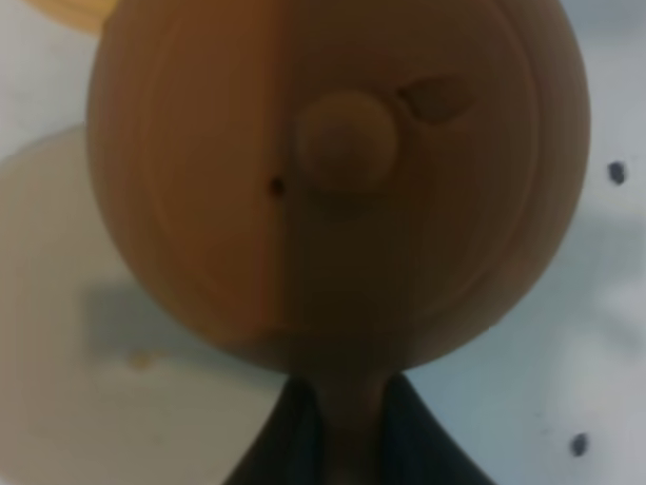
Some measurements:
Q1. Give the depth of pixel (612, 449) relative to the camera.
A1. 24.7 cm

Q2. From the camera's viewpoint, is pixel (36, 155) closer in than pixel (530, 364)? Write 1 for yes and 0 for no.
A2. 1

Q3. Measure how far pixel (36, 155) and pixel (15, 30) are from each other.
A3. 3.3 cm

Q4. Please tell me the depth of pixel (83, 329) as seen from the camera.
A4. 17.9 cm

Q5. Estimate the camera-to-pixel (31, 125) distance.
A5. 17.0 cm

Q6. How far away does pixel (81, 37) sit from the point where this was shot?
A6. 17.2 cm

